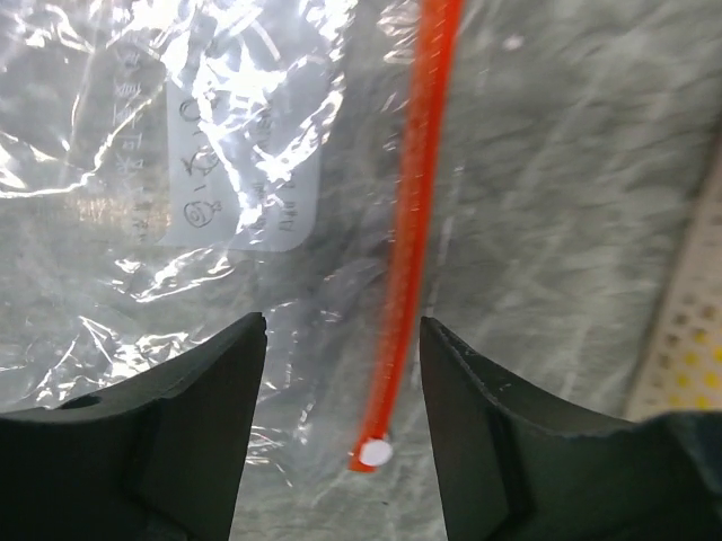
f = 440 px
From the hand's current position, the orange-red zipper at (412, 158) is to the right.
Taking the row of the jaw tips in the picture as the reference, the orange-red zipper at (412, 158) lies above it.
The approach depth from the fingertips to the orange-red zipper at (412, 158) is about 0.056 m.
